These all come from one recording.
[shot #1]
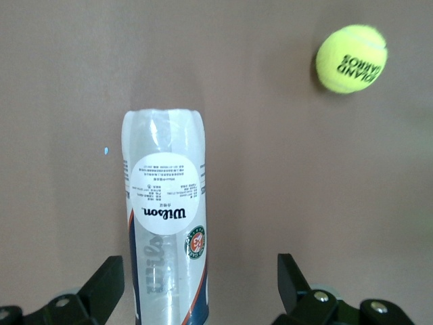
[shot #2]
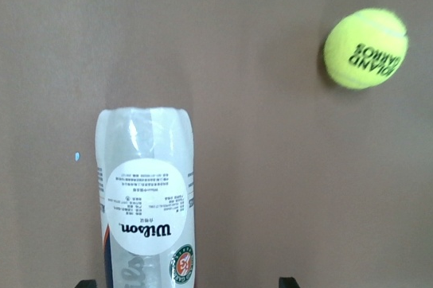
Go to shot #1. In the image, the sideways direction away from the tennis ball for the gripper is left.
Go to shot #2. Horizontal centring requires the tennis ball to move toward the left.
